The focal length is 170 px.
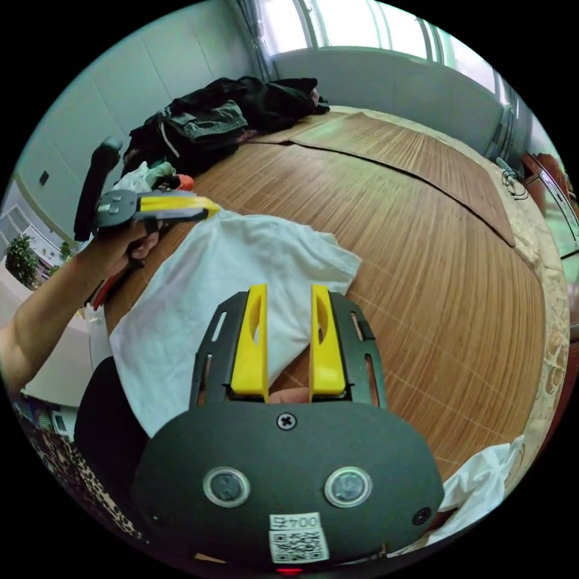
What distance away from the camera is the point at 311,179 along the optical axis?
327mm

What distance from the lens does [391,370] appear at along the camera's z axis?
173mm

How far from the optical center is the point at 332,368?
6.7cm

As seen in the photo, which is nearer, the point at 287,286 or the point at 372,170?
the point at 287,286

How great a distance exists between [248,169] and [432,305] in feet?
1.76

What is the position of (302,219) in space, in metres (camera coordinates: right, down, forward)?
(0.018, -0.133, 0.283)

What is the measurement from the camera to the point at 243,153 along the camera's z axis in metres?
0.46

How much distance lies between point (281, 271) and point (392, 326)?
164 millimetres

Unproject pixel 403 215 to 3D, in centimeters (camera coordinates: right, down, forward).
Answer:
(20.9, -14.8, 25.4)

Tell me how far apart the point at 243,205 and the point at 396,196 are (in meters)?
0.33

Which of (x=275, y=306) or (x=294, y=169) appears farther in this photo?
(x=294, y=169)

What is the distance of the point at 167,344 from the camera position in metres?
0.21

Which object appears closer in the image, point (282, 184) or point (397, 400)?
point (397, 400)

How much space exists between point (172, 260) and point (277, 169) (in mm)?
335

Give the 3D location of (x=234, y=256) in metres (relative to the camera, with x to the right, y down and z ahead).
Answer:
(-0.093, -0.061, 0.257)

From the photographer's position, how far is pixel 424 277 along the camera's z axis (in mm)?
207

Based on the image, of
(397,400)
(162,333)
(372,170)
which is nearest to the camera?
(397,400)

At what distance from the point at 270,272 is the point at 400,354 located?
8.02 inches

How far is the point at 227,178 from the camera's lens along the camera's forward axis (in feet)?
1.31

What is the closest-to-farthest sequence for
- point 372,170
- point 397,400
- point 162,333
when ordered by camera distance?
point 397,400
point 162,333
point 372,170

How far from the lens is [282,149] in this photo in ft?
1.37

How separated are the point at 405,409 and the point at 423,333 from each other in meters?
0.10

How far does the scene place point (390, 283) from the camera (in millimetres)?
214
